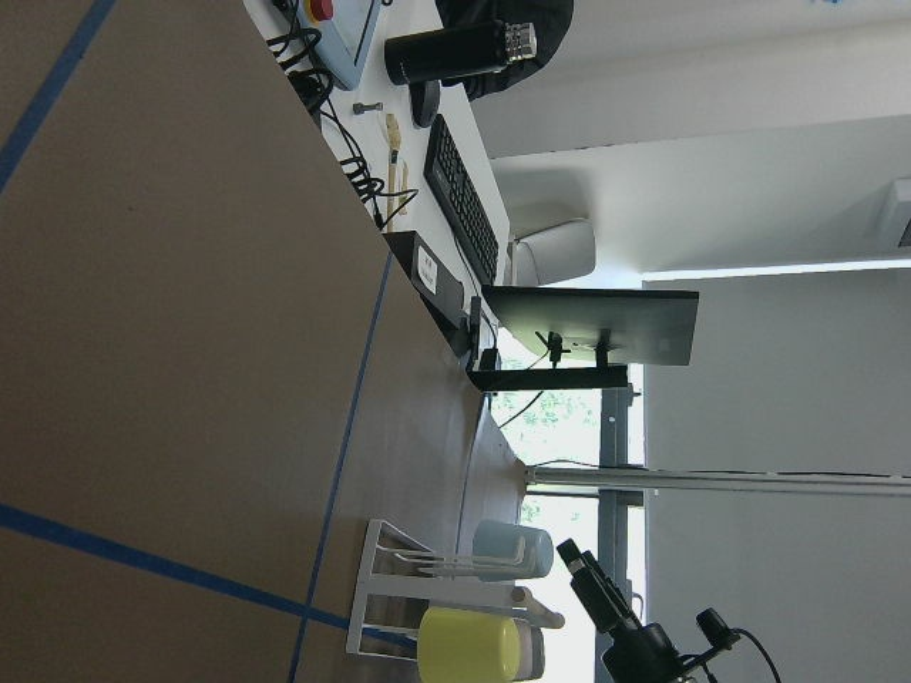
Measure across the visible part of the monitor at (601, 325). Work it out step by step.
Real size ≈ 31.3 cm
Edges: (502, 323), (694, 328)
Size in pixels = √((694 − 502)² + (328 − 323)²) = 192 px
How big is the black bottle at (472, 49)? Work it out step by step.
Real size ≈ 22.9 cm
Edges: (385, 64), (534, 39)
Size in pixels = √((534 − 385)² + (64 − 39)²) = 151 px
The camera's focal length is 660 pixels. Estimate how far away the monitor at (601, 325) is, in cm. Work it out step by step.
Depth = focal length × real size / size in pixels = 660 × 31.3 / 192 = 107.6 cm
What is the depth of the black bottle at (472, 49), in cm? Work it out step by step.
Depth = focal length × real size / size in pixels = 660 × 22.9 / 151 = 100.1 cm
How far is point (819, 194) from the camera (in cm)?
230.3
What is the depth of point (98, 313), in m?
0.376
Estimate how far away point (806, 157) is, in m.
2.161
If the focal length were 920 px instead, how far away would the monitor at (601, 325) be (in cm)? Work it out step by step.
Depth = focal length × real size / size in pixels = 920 × 31.3 / 192 = 150.0 cm
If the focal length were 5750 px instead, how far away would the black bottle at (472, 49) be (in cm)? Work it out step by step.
Depth = focal length × real size / size in pixels = 5750 × 22.9 / 151 = 872.0 cm
